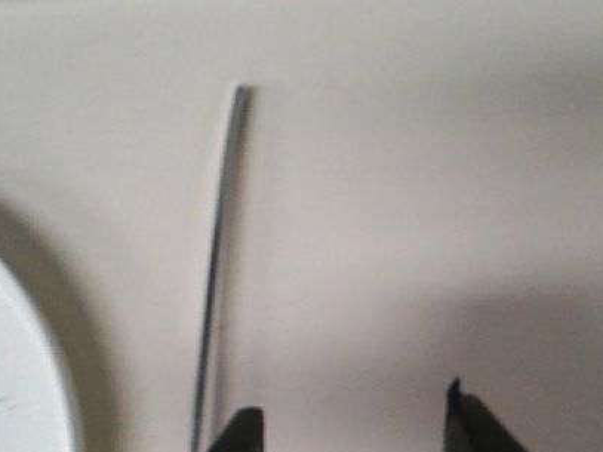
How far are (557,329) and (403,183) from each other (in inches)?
2.21

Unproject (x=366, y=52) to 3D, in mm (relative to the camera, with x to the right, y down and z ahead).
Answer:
(18, -49, 206)

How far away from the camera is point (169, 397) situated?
0.20 m

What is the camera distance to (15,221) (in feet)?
0.73

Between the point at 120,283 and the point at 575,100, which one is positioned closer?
the point at 575,100

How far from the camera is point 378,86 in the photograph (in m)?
0.20

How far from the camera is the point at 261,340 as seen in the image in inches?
7.92

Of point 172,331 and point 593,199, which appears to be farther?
point 172,331

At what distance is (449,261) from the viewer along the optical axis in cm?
19.3

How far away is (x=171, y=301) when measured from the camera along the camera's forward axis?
0.21 meters

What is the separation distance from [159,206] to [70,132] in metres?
0.04

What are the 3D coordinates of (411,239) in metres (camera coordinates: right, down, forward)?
(0.030, 0.004, 0.196)

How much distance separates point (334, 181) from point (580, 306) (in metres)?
0.07

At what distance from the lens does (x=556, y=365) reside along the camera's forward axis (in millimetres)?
183

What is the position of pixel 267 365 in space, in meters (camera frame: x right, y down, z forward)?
(-0.009, 0.038, 0.200)

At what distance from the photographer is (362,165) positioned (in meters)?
0.20

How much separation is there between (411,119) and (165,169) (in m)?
0.07

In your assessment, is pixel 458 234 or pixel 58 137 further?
pixel 58 137

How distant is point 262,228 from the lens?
0.676ft

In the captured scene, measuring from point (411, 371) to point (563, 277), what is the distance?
4.7cm

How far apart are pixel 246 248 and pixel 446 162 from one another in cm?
6.0
